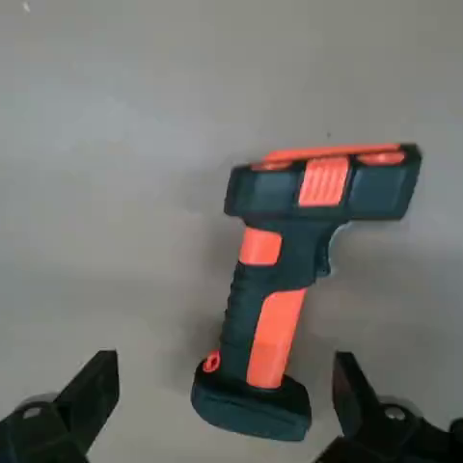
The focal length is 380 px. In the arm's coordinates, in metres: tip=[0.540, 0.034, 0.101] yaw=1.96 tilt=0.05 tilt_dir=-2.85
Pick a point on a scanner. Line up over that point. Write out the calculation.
Scanner: pixel (275, 281)
Where the gripper would land: (234, 315)
Offset right in the picture ≈ 0.023 m
Offset up in the picture ≈ 0.022 m
Picture right, in the arm's axes = (cos(yaw), sin(yaw)) = (cos(1.96), sin(1.96)) = (-0.379, 0.925)
Picture up, in the arm's axes = (-sin(yaw), cos(yaw)) = (-0.925, -0.379)
Move = offset right * picture right + offset up * picture up = 0.023 * (-0.379, 0.925) + 0.022 * (-0.925, -0.379) = (-0.029, 0.013) m
New position = tip + move = (0.540, 0.034) + (-0.029, 0.013) = (0.511, 0.047) m
Distance to move = sqrt((-0.029)^2 + 0.013^2) = 0.032 m
Already lined up (within 0.02 m)? 0.032 >= 0.02, so no
